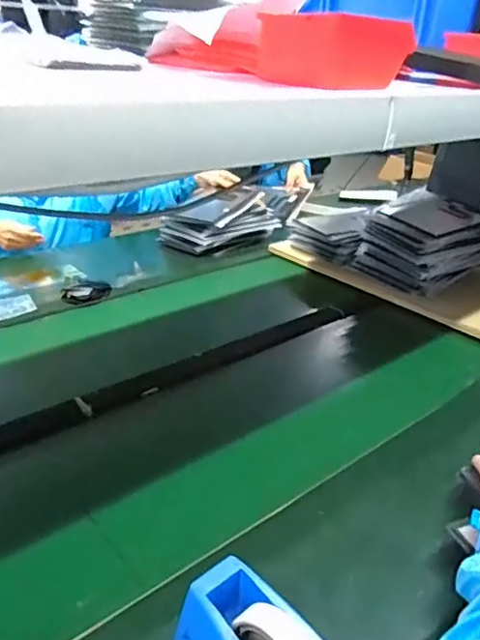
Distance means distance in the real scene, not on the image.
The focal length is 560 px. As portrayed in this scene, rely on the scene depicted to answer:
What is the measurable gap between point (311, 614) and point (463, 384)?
53.2 centimetres

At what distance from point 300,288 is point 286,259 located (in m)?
0.158

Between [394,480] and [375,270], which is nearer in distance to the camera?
[394,480]

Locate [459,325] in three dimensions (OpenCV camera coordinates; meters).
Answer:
(0.441, 0.011, 1.122)

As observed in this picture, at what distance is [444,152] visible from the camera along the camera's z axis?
1.741m

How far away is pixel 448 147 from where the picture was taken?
5.730 ft

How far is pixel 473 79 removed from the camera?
0.702m

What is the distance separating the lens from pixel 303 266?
4.667 ft

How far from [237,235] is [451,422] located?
0.807 m

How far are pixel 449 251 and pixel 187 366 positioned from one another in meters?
0.646

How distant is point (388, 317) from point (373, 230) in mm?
229

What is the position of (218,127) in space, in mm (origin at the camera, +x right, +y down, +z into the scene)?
(-16, -139, 399)

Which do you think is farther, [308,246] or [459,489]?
[308,246]

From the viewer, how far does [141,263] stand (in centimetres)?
179.8

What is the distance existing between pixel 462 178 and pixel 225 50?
1.206m

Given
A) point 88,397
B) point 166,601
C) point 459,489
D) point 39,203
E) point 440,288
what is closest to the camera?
point 166,601

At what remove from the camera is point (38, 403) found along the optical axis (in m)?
0.872

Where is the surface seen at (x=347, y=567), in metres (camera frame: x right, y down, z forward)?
(0.115, 0.264, 0.595)

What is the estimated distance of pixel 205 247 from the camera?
1.423 m

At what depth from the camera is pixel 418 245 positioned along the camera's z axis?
1.175 metres

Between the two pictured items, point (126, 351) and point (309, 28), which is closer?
point (309, 28)

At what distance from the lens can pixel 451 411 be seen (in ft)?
2.831

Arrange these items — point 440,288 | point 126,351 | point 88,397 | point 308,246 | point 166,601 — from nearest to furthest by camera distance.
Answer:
point 166,601
point 88,397
point 126,351
point 440,288
point 308,246
